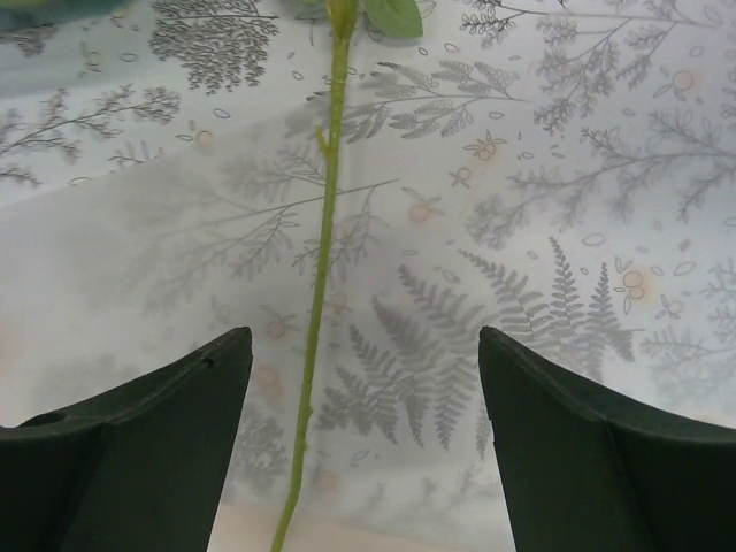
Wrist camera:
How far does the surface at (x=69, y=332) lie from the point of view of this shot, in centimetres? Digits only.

22.1

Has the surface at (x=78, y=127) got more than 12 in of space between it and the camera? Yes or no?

no

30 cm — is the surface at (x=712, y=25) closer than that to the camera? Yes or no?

yes

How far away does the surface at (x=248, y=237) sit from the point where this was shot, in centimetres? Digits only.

21.5

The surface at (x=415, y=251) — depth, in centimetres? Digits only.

21.4

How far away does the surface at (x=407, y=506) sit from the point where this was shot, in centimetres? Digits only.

22.2

